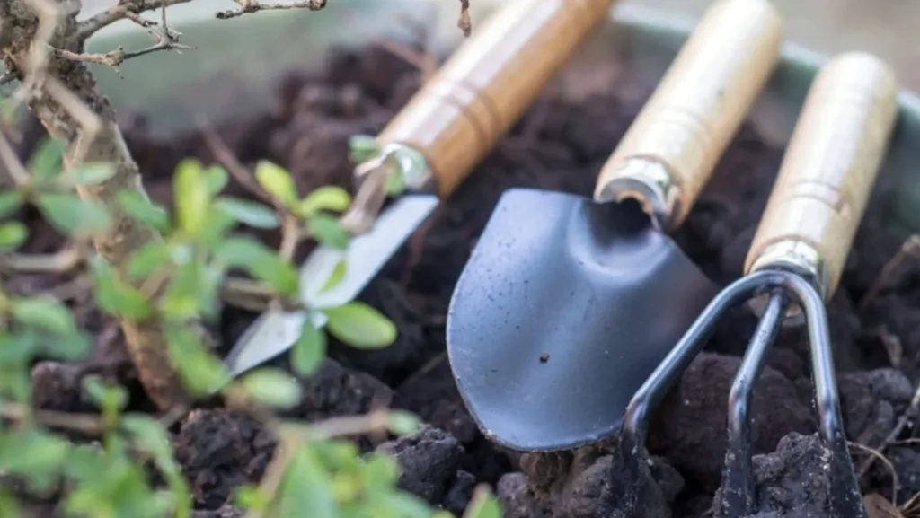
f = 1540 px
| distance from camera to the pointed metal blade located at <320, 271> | 402 millimetres |
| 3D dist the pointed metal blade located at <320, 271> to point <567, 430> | 88 millimetres |
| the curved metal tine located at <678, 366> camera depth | 341 millimetres |
